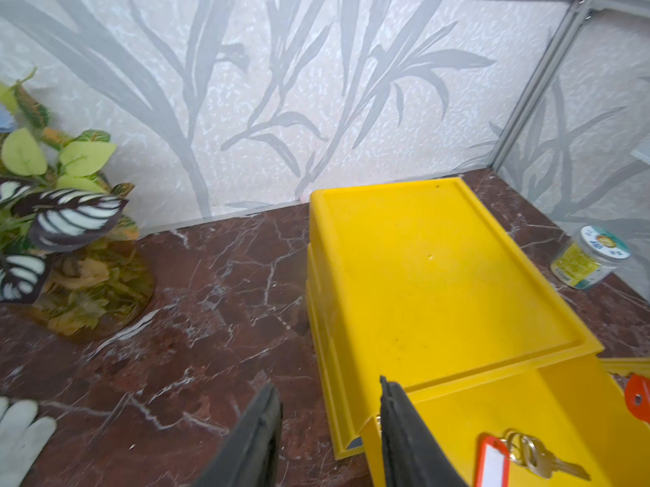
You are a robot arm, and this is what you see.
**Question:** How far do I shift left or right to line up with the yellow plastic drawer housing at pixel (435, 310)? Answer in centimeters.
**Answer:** right 8.3 centimeters

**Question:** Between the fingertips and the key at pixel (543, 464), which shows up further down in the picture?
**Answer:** the key at pixel (543, 464)

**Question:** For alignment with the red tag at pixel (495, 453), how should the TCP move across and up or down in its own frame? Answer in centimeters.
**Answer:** right 12.8 centimeters, down 14.4 centimeters

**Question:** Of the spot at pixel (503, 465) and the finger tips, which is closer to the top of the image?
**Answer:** the finger tips

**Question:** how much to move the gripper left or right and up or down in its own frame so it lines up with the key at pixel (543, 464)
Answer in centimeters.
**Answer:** right 16.7 centimeters, down 15.2 centimeters

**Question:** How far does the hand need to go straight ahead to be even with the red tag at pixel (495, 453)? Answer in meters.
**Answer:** 0.056 meters

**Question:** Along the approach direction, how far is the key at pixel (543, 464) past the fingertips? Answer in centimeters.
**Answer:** 5.4 centimeters

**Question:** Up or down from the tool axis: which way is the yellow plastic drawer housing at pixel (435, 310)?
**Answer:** down

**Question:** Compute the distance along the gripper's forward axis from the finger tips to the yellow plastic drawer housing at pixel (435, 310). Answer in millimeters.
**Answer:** 107 millimeters

